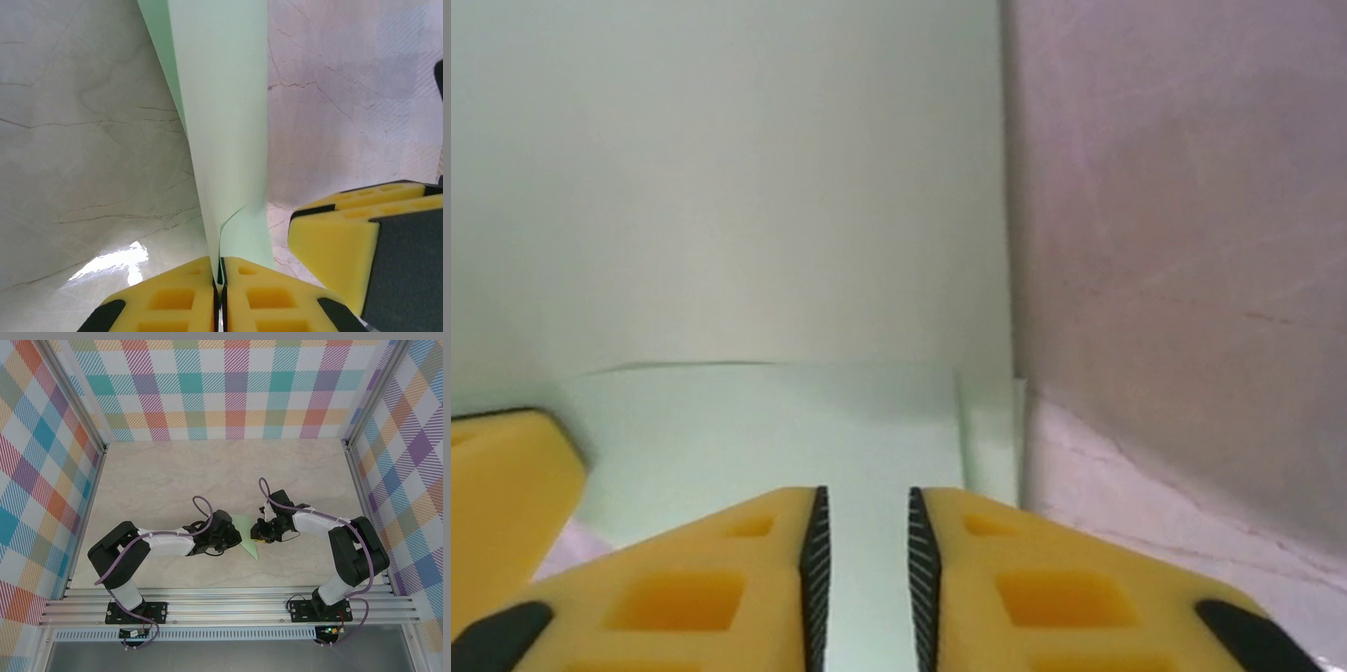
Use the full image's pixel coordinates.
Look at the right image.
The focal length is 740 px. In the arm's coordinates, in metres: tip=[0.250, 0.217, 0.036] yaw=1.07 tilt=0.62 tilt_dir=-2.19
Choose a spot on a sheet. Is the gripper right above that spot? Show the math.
Sheet: pixel (659, 91)
Where the gripper would land: (947, 442)
Gap right in the image ≈ -0.037 m
Gap up in the image ≈ 0.049 m
Image right, in the arm's axes = (cos(yaw), sin(yaw)) = (cos(1.07), sin(1.07)) = (0.480, 0.877)
Image up, in the arm's axes = (-sin(yaw), cos(yaw)) = (-0.877, 0.480)
Move = gap right * image right + gap up * image up = -0.037 * (0.480, 0.877) + 0.049 * (-0.877, 0.480) = (-0.061, -0.009) m
New position = tip + move = (0.250, 0.217) + (-0.061, -0.009) = (0.189, 0.208) m
Length of the move = sqrt((-0.061)^2 + (-0.009)^2) = 0.062 m
Lined up (within 0.02 m)? 0.062 >= 0.02, so no
